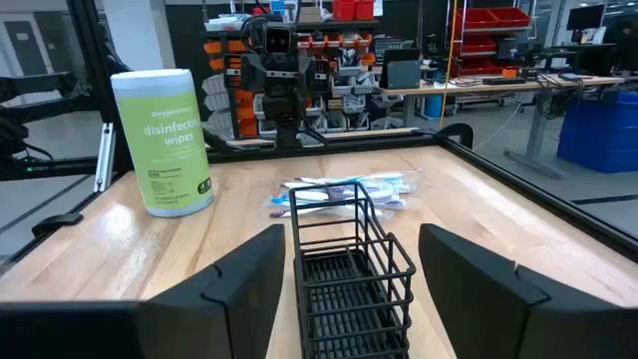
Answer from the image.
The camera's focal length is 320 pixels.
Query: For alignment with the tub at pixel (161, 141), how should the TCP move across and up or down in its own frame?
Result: The sideways and vertical offset from the gripper's axis to the tub at pixel (161, 141) is 23.8 cm to the left and 5.2 cm down.
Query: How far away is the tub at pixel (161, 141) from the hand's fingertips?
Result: 42.9 cm from the fingertips.
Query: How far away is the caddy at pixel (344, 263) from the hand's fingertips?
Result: 27.5 cm from the fingertips.
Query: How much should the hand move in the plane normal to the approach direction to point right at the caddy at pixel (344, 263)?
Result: Go 1.7 cm to the right and 16.4 cm down.
